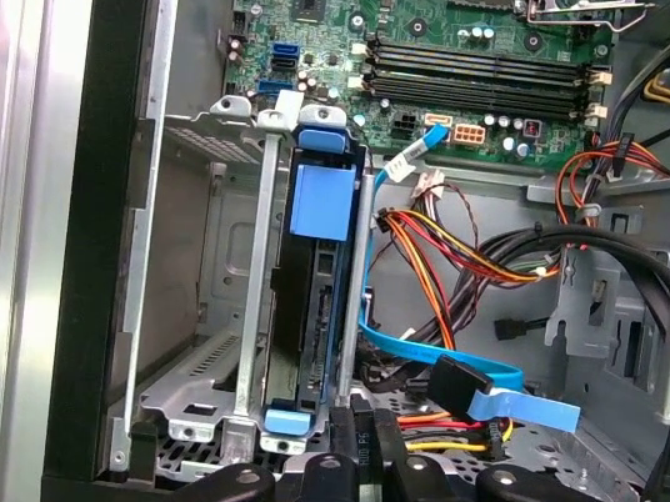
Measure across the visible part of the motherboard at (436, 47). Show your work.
Real span: about 24.9 cm
Opposite edges: (228, 38), (610, 55)
Span in pixels = sqrt((610 - 228)^2 + (55 - 38)^2) = 382 px
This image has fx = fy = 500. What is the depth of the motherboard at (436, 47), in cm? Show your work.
Distance from the camera = focal length * real span / span in pixels = 500 * 24.9 / 382 = 32.6 cm
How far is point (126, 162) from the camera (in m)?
0.17
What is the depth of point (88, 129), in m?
0.17
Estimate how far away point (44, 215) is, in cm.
35.3
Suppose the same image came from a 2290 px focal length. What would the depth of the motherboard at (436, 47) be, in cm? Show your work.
Distance from the camera = focal length * real span / span in pixels = 2290 * 24.9 / 382 = 149.3 cm
